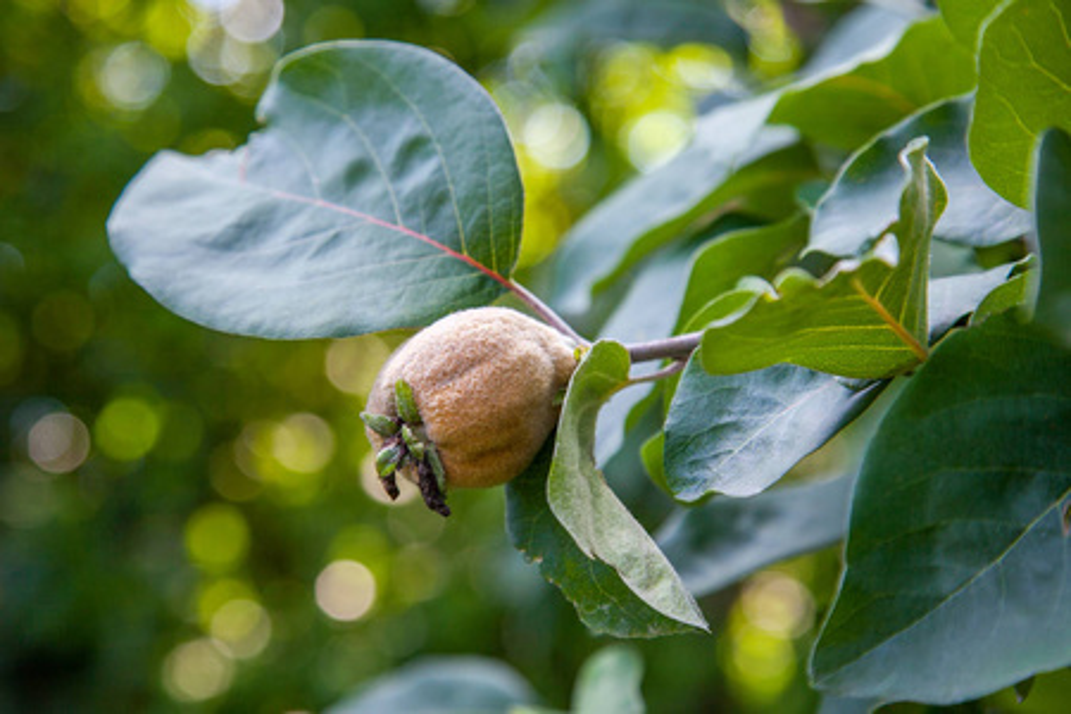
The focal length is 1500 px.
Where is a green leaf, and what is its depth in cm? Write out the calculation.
Position in the image: (336, 203)
Edge pixels: (122, 260), (512, 155)
Span in pixels = sqrt((512 - 122)^2 + (260 - 155)^2) = 404 px
Physical span: about 8.5 cm
Depth = focal length * physical span / span in pixels = 1500 * 8.5 / 404 = 31.6 cm
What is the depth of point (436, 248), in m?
0.308
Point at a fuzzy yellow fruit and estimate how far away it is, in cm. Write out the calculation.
Position in the image: (479, 391)
Edge pixels: (372, 441), (572, 348)
Span in pixels = sqrt((572 - 372)^2 + (441 - 348)^2) = 221 px
Physical span: about 3.9 cm
Depth = focal length * physical span / span in pixels = 1500 * 3.9 / 221 = 26.5 cm
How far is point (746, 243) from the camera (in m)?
0.351
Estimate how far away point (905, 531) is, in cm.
25.3
